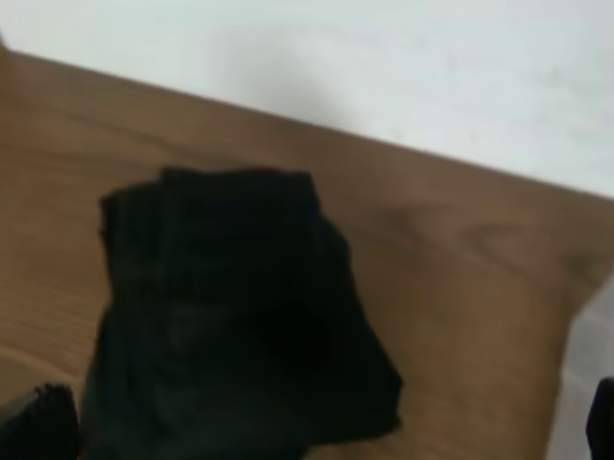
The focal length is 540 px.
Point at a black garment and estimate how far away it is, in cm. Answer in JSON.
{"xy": [226, 318], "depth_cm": 44.9}
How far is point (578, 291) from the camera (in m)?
0.56
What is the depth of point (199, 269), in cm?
46.5
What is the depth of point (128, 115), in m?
0.63
